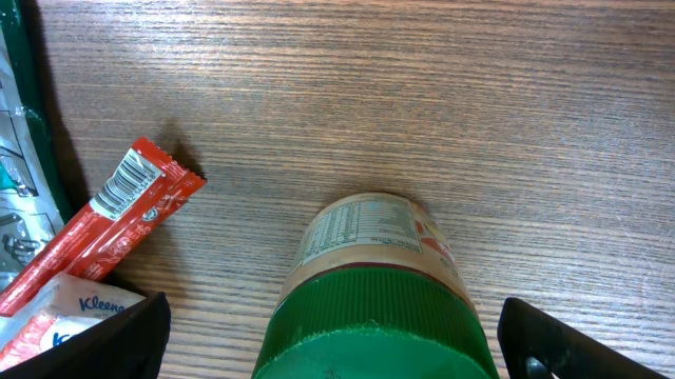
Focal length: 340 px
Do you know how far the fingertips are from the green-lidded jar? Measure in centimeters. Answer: 2.0
